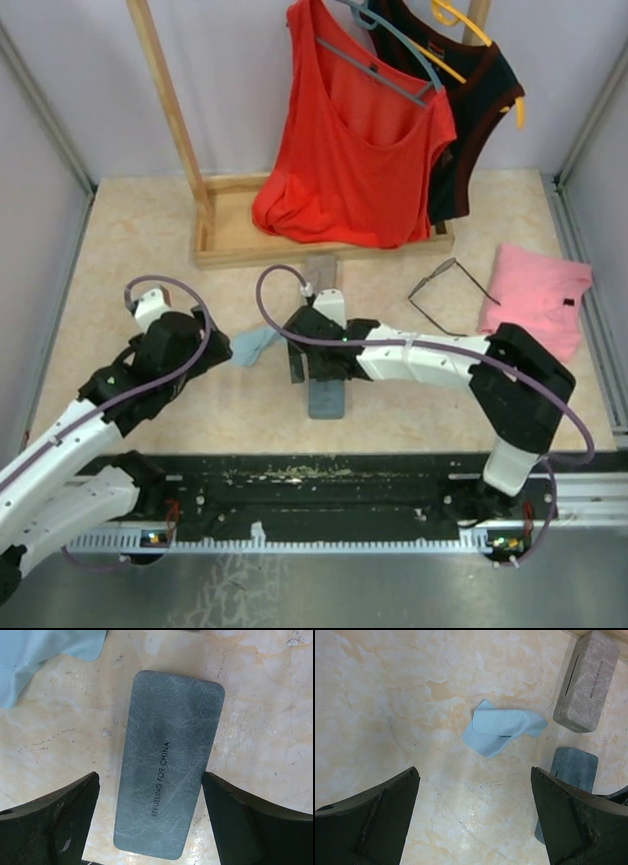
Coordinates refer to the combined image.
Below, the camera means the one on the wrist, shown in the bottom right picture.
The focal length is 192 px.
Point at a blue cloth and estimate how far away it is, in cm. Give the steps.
Position in the image: (503, 730)
Edges: (499, 752), (509, 709)
Apparent size = √((509 − 499)² + (752 − 709)²) = 44 px
True size ≈ 6.5 cm
Distance from the camera = focal length × true size ÷ apparent size = 192 × 6.5 ÷ 44 = 28.4 cm
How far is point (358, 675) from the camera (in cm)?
23.3
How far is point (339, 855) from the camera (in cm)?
6.7
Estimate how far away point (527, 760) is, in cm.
31.1
